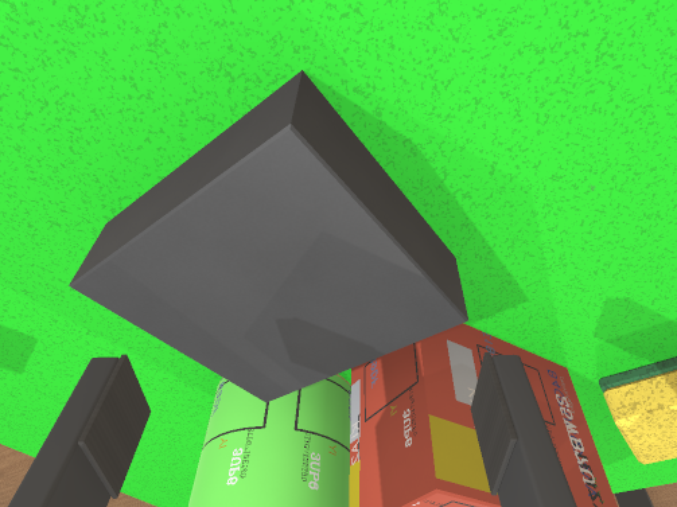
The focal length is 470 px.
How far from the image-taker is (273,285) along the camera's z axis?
149 mm

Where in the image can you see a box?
(277, 253)

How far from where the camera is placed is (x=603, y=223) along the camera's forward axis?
16.9 cm

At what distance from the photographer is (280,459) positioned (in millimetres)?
192

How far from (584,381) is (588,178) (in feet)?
0.43

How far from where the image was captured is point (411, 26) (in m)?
0.13

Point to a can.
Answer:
(272, 491)

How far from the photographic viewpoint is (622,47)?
0.13m

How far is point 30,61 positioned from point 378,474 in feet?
0.57

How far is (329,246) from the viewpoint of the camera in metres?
0.14

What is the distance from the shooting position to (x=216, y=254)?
0.14m

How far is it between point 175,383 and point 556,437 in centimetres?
18.7

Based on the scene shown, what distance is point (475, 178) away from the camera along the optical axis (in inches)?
6.20

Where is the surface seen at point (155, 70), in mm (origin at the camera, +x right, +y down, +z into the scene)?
(-52, -52, 137)

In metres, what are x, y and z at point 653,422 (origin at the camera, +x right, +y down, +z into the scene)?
(0.148, 0.080, 0.217)

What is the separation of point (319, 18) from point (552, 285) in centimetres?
13.7

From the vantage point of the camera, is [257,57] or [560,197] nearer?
[257,57]
